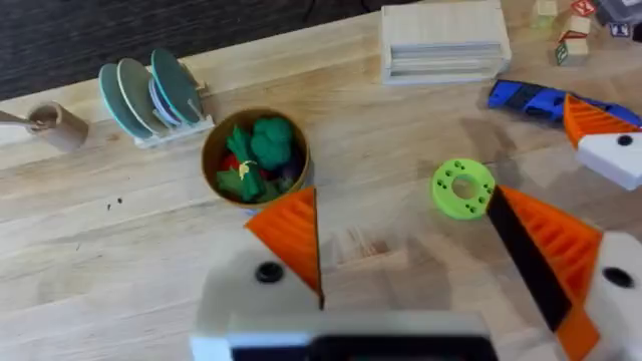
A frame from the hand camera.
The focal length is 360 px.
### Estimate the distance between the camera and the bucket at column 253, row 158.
About 0.495 meters.

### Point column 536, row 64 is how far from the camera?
About 0.588 meters.

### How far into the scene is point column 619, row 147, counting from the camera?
About 0.312 meters.

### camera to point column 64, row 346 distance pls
About 0.503 meters.

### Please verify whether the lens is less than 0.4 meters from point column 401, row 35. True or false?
False.

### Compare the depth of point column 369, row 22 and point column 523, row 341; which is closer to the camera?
Point column 523, row 341.

